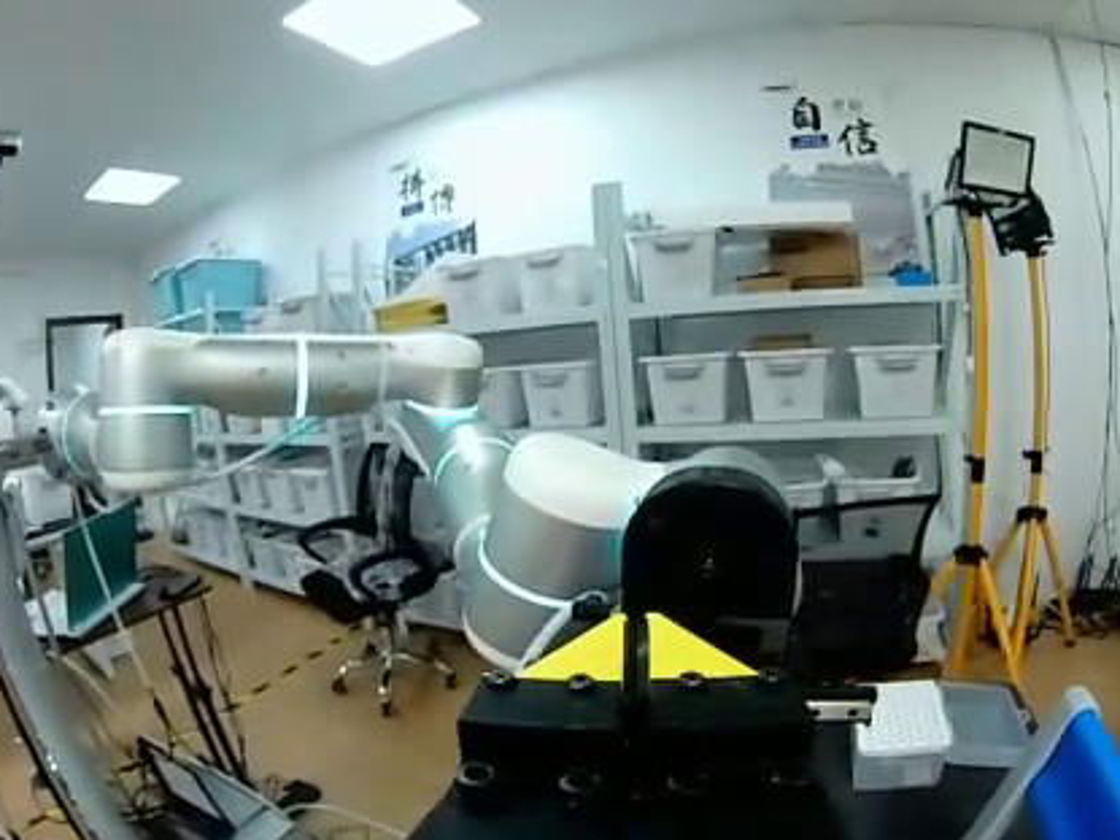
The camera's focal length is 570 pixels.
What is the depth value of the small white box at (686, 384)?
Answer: approximately 6 ft
